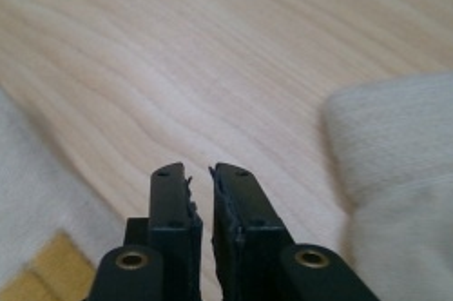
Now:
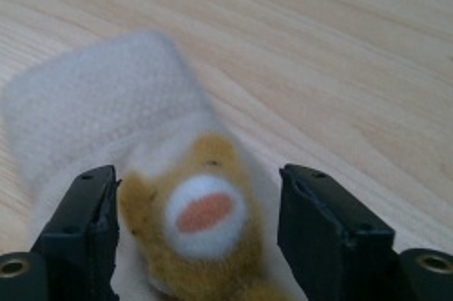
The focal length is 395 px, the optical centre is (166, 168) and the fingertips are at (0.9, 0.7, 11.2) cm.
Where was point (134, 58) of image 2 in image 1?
out of view
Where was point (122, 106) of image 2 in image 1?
out of view
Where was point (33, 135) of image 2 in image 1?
[371, 147]
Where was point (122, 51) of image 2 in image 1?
out of view
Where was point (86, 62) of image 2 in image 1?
[425, 91]
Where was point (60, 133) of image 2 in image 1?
[401, 152]
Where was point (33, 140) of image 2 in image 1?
[371, 152]
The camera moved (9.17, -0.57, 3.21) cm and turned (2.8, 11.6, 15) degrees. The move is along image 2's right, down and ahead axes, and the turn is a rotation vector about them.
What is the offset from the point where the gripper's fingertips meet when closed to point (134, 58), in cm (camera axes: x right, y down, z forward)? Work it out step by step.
Same point in image 1: out of view, so can't triangulate
Depth by eye ≈ 15.8 cm
Right of the camera = (x − centre x) × depth ÷ focal length = (134 − 166) × 15.8 ÷ 395 = -1.3 cm
Down from the camera = (y − centre y) × depth ÷ focal length = (58 − 168) × 15.8 ÷ 395 = -4.4 cm
From the fingertips = (right, down, depth) − fingertips = (-1.3, -4.4, 15.8) − (0.9, 0.7, 11.2) = (-2.2, -5.1, 4.6) cm
Is that point where the fingertips would close? no
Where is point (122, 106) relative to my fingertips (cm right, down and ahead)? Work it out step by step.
Same point in image 1: out of view, so can't triangulate
Depth by eye ≈ 14.9 cm
Right of the camera = (x − centre x) × depth ÷ focal length = (122 − 166) × 14.9 ÷ 395 = -1.7 cm
Down from the camera = (y − centre y) × depth ÷ focal length = (106 − 168) × 14.9 ÷ 395 = -2.3 cm
From the fingertips = (right, down, depth) − fingertips = (-1.7, -2.3, 14.9) − (0.9, 0.7, 11.2) = (-2.6, -3.0, 3.7) cm
Is that point where the fingertips would close? no
